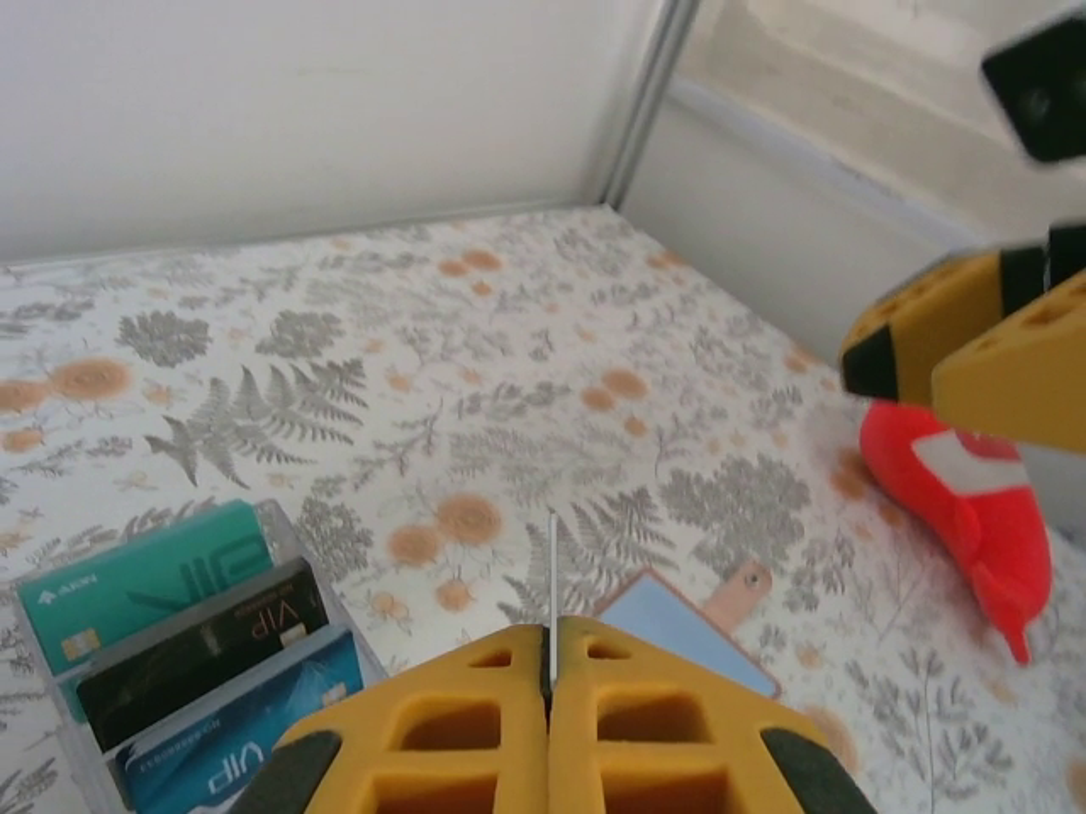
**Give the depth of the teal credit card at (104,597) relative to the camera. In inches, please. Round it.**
10

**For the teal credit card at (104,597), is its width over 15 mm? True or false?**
true

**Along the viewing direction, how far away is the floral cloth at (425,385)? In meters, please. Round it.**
0.50

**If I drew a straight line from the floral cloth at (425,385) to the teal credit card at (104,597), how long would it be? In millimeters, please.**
272

